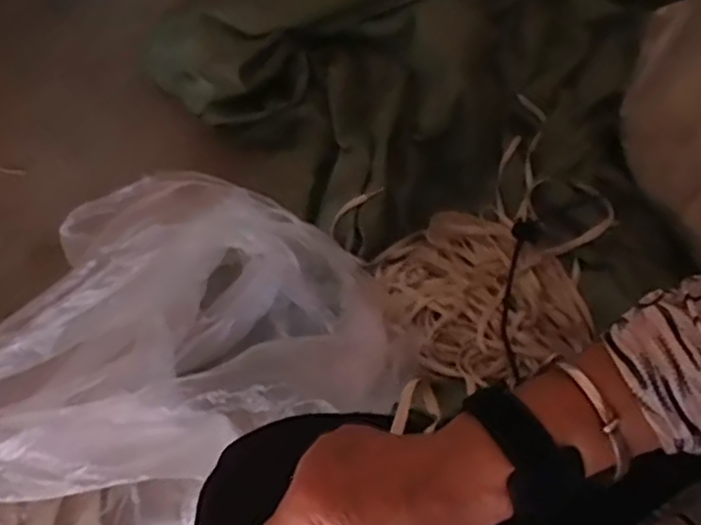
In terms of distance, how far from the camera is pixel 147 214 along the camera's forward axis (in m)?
0.639

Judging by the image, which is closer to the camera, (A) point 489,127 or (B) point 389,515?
(B) point 389,515

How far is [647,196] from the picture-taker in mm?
867

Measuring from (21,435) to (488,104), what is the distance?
2.089 feet

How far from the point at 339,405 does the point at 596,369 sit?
34.0 centimetres

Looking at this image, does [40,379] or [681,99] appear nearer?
[40,379]

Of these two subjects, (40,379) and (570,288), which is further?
(570,288)

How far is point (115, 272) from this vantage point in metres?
0.627

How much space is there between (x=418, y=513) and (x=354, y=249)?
1.819ft

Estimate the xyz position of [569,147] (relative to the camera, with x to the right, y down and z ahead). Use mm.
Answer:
(284, -150, 928)

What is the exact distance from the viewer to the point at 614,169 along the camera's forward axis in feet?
2.926

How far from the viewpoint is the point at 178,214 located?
2.084 feet

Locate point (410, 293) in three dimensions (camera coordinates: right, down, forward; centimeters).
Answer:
(6.8, 3.5, 81.5)

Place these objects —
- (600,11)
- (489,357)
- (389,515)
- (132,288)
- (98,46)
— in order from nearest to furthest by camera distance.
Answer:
(389,515) → (132,288) → (489,357) → (600,11) → (98,46)

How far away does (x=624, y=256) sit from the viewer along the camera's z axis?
2.792 ft

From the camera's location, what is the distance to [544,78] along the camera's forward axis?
3.334 feet

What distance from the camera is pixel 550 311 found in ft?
2.701

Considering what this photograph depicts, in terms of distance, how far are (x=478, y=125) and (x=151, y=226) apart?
0.433 metres

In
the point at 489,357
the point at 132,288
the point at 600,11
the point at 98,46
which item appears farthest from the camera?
the point at 98,46

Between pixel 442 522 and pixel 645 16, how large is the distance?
906 mm

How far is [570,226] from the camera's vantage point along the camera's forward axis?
2.939ft

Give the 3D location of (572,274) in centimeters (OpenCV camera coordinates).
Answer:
(27.2, 1.4, 87.6)

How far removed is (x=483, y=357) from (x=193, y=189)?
1.170 feet
